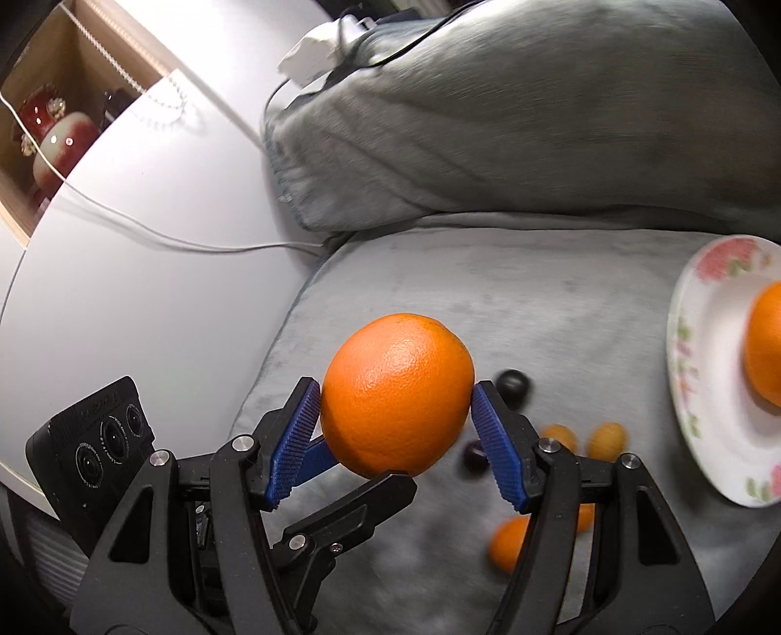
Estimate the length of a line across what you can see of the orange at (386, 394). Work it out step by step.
Real size ≈ 5.8 cm
Edges: (322, 383), (468, 409)
Apparent size = √((468 − 322)² + (409 − 383)²) = 148 px
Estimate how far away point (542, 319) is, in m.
0.210
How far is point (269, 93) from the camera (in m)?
0.344
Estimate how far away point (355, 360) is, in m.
0.112
